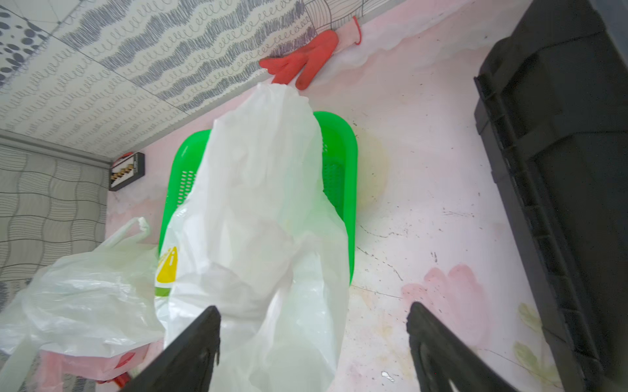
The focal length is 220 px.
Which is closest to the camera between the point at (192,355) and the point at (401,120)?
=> The point at (192,355).
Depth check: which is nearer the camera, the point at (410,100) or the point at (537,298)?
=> The point at (537,298).
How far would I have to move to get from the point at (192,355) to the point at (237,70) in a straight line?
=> 0.569 m.
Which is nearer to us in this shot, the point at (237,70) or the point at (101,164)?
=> The point at (237,70).
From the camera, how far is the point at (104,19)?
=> 0.379 m.
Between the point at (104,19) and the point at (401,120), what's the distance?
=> 0.538 m.
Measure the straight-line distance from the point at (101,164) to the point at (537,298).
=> 1.102 m.
